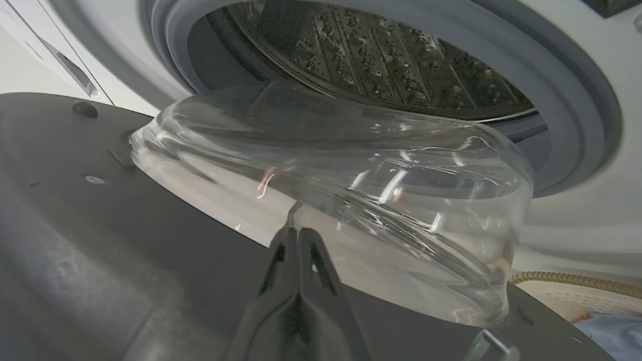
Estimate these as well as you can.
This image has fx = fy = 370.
Q1. How far away does the spot at pixel column 641, row 58 sit from the point where this was shot, in mm? No need to be exact.
A1. It's roughly 138 millimeters from the lens.

Q2. How far away does the spot at pixel column 93, row 85 sit from the point where this was shot, in mm? No need to be exact.
A2. It's roughly 353 millimeters from the lens.

Q3. How far away does the spot at pixel column 82, row 83 sit from the point where this was shot, in mm? No need to be exact.
A3. It's roughly 368 millimeters from the lens.

Q4. How far away does the spot at pixel column 138, row 90 sit from the point where this was shot, in mm? No need to be exact.
A4. It's roughly 326 millimeters from the lens.

Q5. How far away does the spot at pixel column 549, row 3 sit from the point where this was shot, in mm? No need to be exact.
A5. It's roughly 128 millimeters from the lens.

Q6. How far away does the spot at pixel column 152, row 99 sit from the point where this was shot, in mm? No need to be exact.
A6. It's roughly 344 millimeters from the lens.

Q7. Please determine how far apart the spot at pixel column 152, row 99 and the spot at pixel column 138, row 90 are. I need it in mm. No need to be exact.
A7. 19 millimeters

Q8. Give an estimate of the distance between the spot at pixel column 545, row 57 and the spot at pixel column 93, row 85. I need it in mm. No need to be exact.
A8. ~383 millimeters

